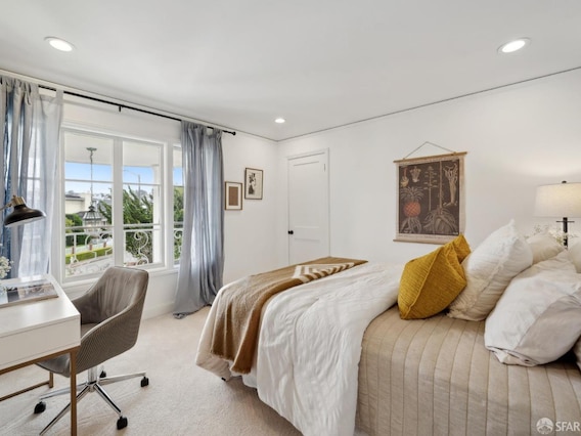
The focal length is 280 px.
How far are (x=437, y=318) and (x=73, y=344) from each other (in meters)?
1.91

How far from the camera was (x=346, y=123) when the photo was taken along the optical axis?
13.2 feet

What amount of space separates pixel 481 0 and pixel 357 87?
1.25m

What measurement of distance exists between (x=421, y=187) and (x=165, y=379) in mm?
3276

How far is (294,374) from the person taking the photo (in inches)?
59.8

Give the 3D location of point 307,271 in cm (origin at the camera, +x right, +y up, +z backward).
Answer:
(14, -46, -236)

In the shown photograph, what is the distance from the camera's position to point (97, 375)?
1.84 m

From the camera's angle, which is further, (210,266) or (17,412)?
(210,266)

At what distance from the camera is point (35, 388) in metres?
1.90

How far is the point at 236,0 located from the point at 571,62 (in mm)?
2882

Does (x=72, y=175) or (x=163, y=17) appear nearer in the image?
(x=163, y=17)

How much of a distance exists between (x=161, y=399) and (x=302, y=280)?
1.25 meters

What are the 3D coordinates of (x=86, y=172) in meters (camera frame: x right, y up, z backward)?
(-2.22, 0.49, -2.92)

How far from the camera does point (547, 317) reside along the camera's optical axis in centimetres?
108

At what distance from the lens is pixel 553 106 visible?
2.73 m

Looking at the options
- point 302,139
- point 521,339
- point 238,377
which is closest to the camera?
point 521,339

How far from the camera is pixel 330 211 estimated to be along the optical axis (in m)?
4.26

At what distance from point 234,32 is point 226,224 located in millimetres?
2626

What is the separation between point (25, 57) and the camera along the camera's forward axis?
85.2 inches

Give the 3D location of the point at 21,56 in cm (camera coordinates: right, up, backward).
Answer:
(-218, 131, -215)

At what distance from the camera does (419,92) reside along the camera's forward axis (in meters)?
3.04

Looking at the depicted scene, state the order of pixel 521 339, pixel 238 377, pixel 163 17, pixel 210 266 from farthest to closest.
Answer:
pixel 210 266, pixel 238 377, pixel 163 17, pixel 521 339

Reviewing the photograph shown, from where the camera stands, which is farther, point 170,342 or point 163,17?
point 170,342
